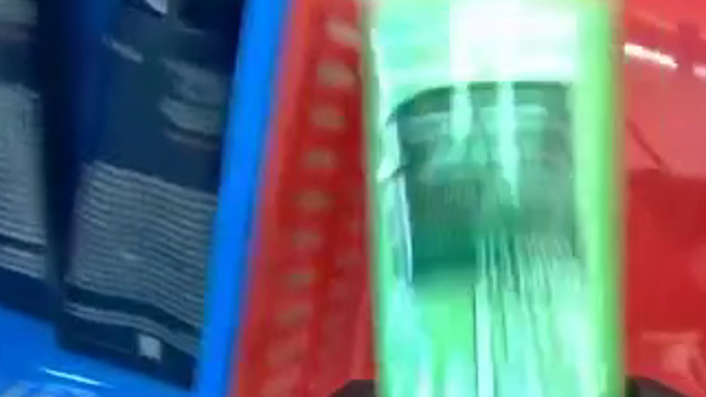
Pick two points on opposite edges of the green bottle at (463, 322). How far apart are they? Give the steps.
Real size ≈ 3.2 cm
Edges: (378, 325), (619, 319)
Size in the image = √((619 - 378)² + (325 - 319)²) = 241 px
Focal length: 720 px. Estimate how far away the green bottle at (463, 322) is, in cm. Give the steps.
Depth = focal length × real size / size in the image = 720 × 3.2 / 241 = 9.6 cm
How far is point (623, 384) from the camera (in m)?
0.096
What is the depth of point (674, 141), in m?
0.158
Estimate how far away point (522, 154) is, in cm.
9.0
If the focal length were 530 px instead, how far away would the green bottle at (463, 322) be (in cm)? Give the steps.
Depth = focal length × real size / size in the image = 530 × 3.2 / 241 = 7.0 cm
